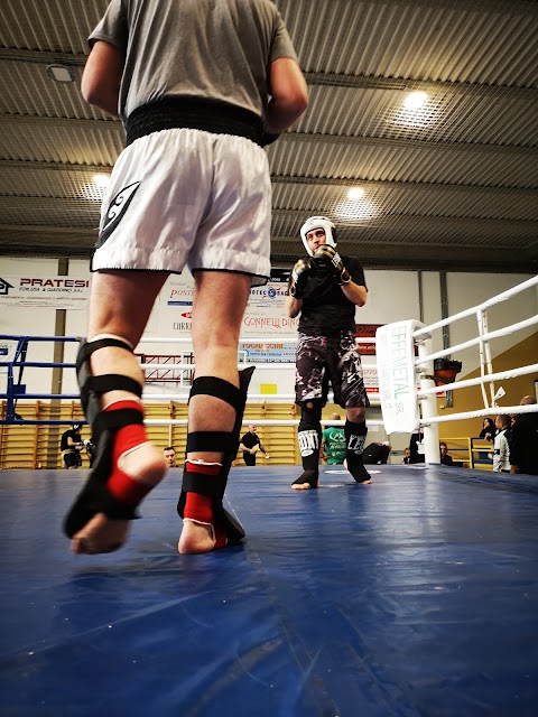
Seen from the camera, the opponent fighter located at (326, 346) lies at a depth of 4.36 metres.
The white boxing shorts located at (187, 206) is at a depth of 2.06 metres.
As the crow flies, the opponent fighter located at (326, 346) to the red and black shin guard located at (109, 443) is 2.68 metres.
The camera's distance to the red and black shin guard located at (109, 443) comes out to 1.79 metres.
